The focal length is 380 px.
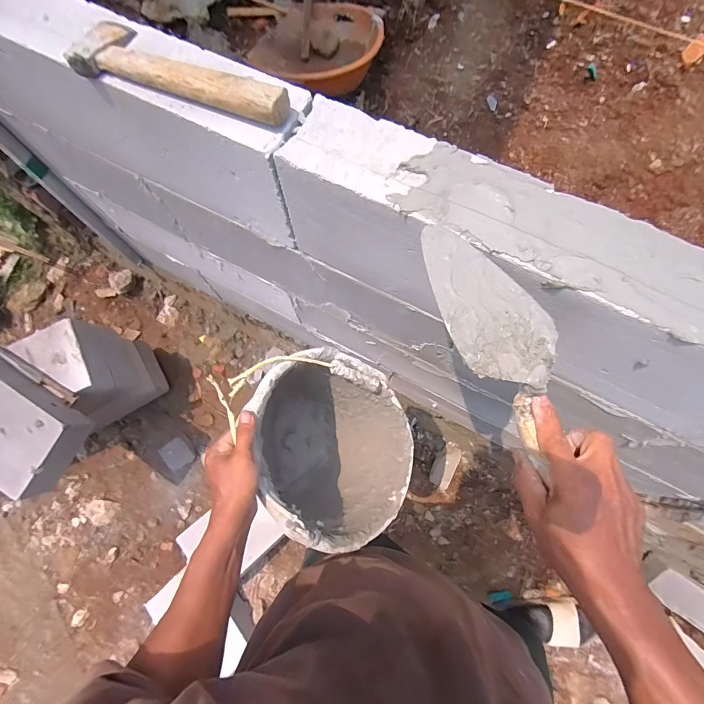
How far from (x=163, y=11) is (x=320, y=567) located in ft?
5.80

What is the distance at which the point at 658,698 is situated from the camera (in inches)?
9.55

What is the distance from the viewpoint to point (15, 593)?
1236 millimetres

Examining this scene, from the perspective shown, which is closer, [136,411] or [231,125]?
[231,125]

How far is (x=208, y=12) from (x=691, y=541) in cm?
213.9

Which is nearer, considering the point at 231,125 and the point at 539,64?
the point at 231,125

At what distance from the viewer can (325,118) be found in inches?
16.87

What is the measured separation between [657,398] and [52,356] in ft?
4.16

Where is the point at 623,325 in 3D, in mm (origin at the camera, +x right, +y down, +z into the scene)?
(265, -26, 372)

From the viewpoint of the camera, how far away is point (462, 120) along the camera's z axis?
1.29m

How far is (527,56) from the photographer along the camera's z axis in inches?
48.12

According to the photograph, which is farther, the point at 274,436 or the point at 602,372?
the point at 274,436

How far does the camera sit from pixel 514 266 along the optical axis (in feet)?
1.22

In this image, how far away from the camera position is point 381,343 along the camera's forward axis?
0.79 m

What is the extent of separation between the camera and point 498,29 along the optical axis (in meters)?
1.29

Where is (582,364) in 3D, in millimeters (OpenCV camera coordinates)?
(281, 15, 465)

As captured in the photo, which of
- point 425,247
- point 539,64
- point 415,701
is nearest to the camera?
point 415,701

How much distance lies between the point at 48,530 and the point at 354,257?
4.898ft

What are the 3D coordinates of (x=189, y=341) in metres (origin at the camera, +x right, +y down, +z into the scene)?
(-0.616, -0.042, 1.429)

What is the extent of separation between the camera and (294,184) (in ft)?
1.46

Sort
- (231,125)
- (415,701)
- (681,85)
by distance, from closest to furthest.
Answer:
(415,701), (231,125), (681,85)

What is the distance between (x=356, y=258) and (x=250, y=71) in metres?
0.26

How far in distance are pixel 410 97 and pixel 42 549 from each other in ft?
6.55
